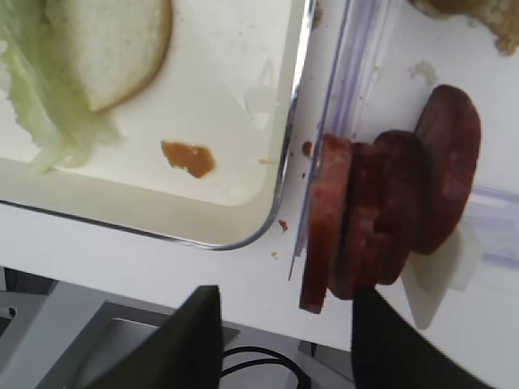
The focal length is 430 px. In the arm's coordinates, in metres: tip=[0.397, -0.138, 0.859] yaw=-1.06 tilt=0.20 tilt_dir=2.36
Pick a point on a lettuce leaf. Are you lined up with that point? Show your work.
Lettuce leaf: pixel (50, 104)
Going straight down, the gripper lands at: (298, 282)
Gap right in the picture ≈ -0.108 m
Gap up in the picture ≈ 0.041 m
Picture right, in the arm's axes = (cos(yaw), sin(yaw)) = (cos(-1.06), sin(-1.06)) = (0.489, -0.872)
Picture up, in the arm's axes = (-sin(yaw), cos(yaw)) = (0.872, 0.489)
Move = gap right × picture right + gap up × picture up = -0.108 × (0.489, -0.872) + 0.041 × (0.872, 0.489) = (-0.017, 0.114) m
New position = tip + move = (0.397, -0.138) + (-0.017, 0.114) = (0.380, -0.024) m
Distance to move = √((-0.017)² + 0.114²) = 0.115 m
Lined up (within 0.02 m)? 0.115 ≥ 0.02, so no
